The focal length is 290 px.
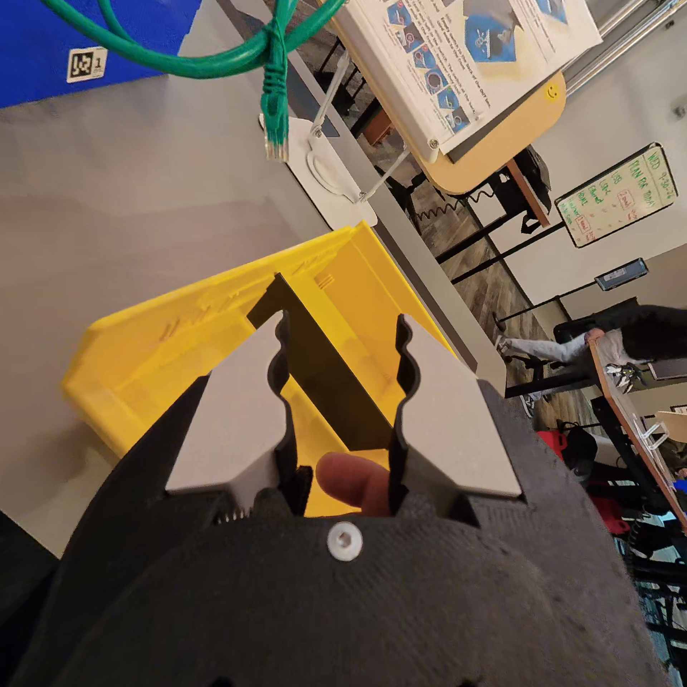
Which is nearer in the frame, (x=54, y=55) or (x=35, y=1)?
(x=35, y=1)

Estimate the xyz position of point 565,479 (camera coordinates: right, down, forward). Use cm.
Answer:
(4.9, 3.0, 6.4)

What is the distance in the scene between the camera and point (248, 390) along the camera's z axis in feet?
0.282

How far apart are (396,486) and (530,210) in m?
1.958

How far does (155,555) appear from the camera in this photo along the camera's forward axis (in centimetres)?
5.1

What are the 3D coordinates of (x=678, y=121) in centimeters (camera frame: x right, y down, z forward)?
(342.1, -226.5, 294.6)

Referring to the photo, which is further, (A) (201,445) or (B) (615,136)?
(B) (615,136)

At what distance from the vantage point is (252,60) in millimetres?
151

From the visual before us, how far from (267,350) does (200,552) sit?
0.211ft

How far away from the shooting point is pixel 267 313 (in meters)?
0.272

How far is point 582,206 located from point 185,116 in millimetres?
1465

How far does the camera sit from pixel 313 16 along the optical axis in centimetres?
16.2

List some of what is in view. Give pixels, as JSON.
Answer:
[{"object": "yellow bin", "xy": [156, 356]}]

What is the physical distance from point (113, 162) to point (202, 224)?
0.085 meters

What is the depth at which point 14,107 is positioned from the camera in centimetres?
23.1

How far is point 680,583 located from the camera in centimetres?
257.6

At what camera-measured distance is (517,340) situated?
8.701 feet

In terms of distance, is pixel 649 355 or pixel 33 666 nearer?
pixel 33 666
